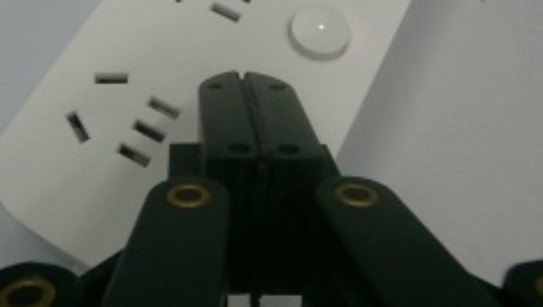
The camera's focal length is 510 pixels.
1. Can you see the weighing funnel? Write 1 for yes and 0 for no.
0
